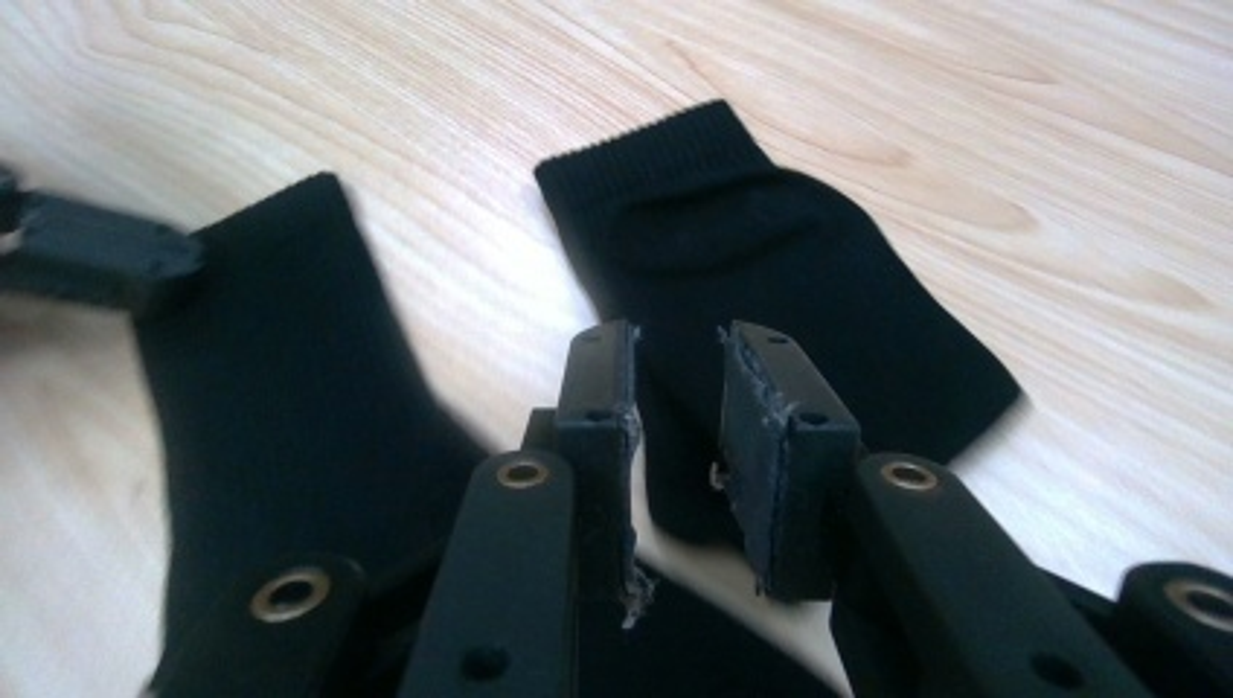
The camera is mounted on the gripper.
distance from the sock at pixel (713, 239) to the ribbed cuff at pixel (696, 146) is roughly 3.9 centimetres
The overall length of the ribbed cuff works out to 7.2 centimetres.
